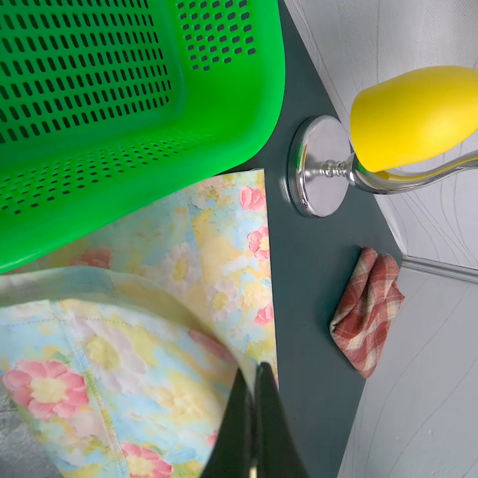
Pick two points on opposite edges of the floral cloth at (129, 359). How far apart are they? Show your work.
True size ≈ 26.5 cm
Endpoints: (18, 408), (271, 297)
Apparent size = √((271 − 18)² + (408 − 297)²) = 276 px
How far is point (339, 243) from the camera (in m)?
0.504
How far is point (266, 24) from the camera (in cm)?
20.0
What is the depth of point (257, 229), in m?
0.331
